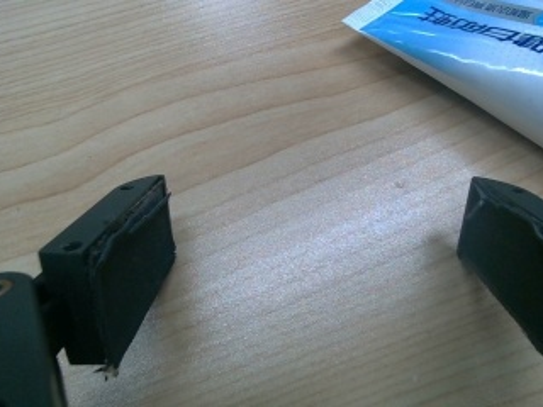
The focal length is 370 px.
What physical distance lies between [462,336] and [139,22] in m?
0.152

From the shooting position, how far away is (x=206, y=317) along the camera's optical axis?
0.317 ft

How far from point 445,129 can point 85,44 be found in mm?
132

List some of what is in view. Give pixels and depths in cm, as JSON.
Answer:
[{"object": "toothpaste tube", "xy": [520, 58], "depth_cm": 10.1}]

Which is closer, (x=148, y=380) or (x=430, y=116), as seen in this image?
(x=148, y=380)

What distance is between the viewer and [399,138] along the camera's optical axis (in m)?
0.117

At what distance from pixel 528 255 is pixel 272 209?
2.54 inches

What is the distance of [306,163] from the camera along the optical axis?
0.115 meters

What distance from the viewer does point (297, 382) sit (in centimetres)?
8.9

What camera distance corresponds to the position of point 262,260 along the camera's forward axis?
0.102m

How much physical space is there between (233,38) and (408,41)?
0.063 metres

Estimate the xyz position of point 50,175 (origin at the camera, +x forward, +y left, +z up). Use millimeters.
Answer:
(116, 67, 9)

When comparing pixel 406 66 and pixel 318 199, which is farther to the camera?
pixel 406 66

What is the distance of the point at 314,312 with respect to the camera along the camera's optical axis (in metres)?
0.096

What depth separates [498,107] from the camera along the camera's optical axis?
0.349 feet

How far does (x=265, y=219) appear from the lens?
0.352 ft

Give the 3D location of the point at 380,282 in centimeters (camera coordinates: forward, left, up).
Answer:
(9.8, -3.0, -2.1)
